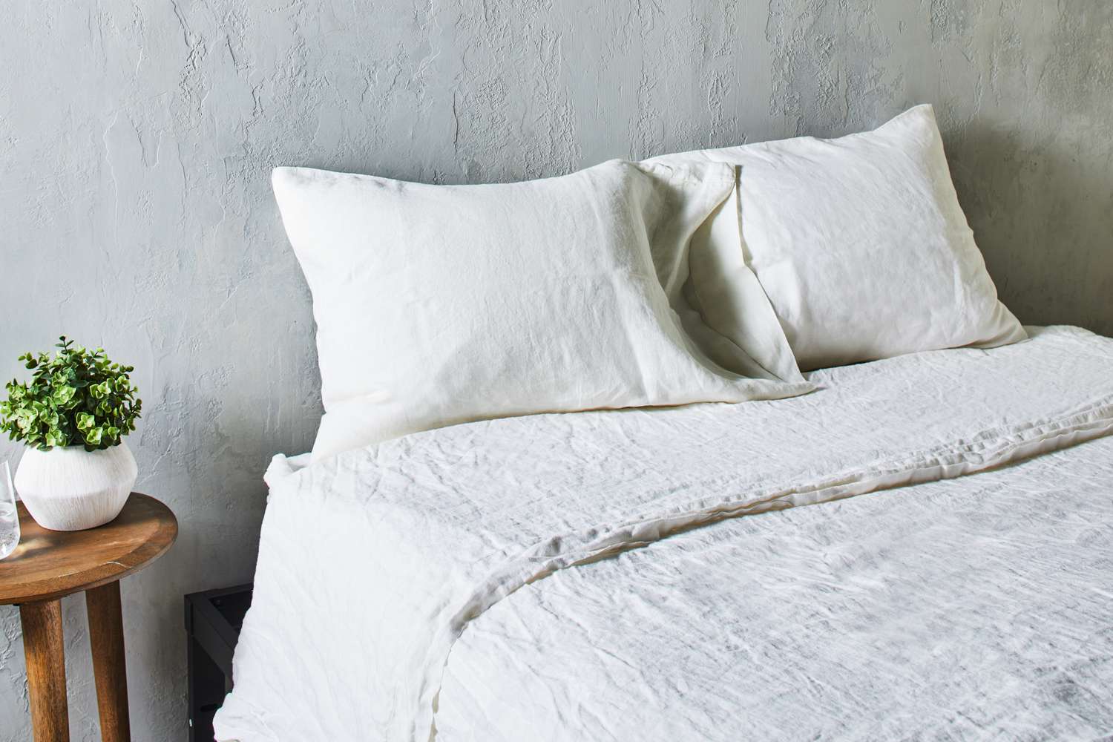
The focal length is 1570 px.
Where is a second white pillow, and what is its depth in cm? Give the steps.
Position in the image: (849, 249)
Opposite edges: (652, 159), (1023, 329)
Apparent span = √((1023 - 652)² + (329 - 159)²) = 408 px
Actual span ≈ 59.8 cm
Depth = focal length · actual span / apparent span = 1570 · 59.8 / 408 = 230.1 cm
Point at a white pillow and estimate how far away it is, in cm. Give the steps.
Position in the image: (500, 298)
Opposite edges: (313, 298), (803, 383)
Apparent span = √((803 - 313)² + (383 - 298)²) = 497 px
Actual span ≈ 64.2 cm
Depth = focal length · actual span / apparent span = 1570 · 64.2 / 497 = 202.8 cm
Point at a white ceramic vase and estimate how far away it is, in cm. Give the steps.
Position in the image: (75, 485)
Opposite edges: (15, 490), (135, 478)
Apparent span = √((135 - 15)² + (490 - 478)²) = 121 px
Actual span ≈ 14.4 cm
Depth = focal length · actual span / apparent span = 1570 · 14.4 / 121 = 186.8 cm
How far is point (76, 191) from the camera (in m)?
2.029
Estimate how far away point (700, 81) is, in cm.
244.6
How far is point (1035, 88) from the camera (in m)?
2.814
